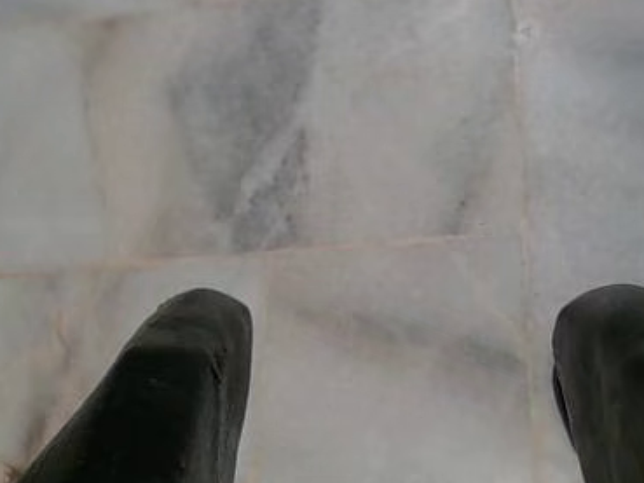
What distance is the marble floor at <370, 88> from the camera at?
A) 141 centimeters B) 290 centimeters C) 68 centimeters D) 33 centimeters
C
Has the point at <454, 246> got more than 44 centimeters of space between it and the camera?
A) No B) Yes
B
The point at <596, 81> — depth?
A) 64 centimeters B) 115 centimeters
A
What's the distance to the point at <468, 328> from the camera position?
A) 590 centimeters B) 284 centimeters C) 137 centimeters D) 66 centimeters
D
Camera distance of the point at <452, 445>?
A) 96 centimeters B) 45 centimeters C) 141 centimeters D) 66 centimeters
D
